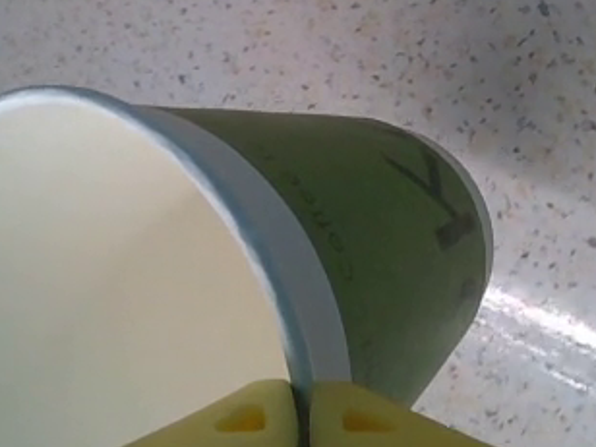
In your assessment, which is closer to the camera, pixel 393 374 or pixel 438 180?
pixel 393 374

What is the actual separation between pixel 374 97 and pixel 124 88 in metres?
0.130

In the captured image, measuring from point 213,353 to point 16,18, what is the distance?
275mm

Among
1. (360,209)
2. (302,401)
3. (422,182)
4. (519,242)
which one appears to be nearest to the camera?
(302,401)

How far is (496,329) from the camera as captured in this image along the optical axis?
266 millimetres

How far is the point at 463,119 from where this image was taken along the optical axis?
253mm

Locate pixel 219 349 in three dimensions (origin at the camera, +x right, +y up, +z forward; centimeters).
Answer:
(-1.7, -2.7, 17.0)

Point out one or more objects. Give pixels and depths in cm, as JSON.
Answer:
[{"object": "cup", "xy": [119, 308], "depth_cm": 16.3}]

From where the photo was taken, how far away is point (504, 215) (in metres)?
0.253

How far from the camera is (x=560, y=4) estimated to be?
0.739 ft

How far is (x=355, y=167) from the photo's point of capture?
125mm

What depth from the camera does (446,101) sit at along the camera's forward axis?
0.835ft

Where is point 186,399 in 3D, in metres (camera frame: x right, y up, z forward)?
(-0.024, -0.037, 0.165)

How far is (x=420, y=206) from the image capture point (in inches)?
5.41

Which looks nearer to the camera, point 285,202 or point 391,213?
point 285,202

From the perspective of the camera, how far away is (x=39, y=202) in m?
0.141
